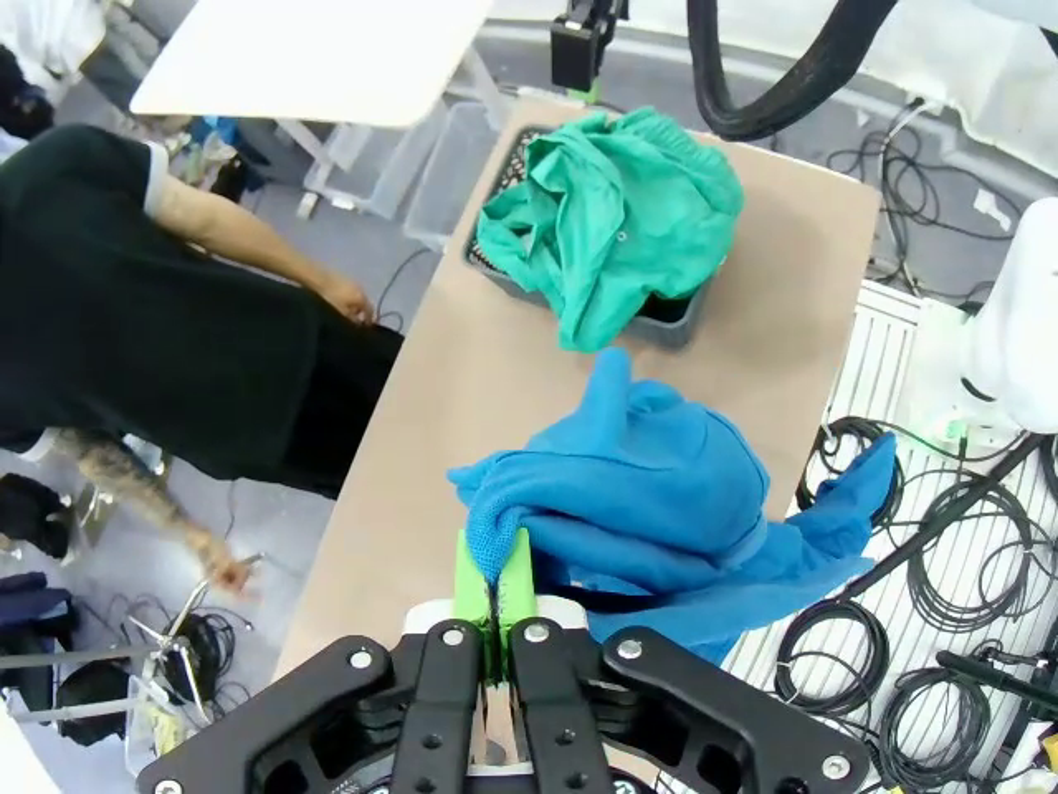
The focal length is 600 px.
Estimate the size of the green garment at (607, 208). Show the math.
Real size ≈ 22.4 cm
Edges: (546, 136), (682, 296)
Size in the image = √((682 − 546)² + (296 − 136)²) = 210 px
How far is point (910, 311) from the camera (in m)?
0.80
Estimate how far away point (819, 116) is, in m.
1.65
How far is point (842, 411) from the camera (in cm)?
81.2
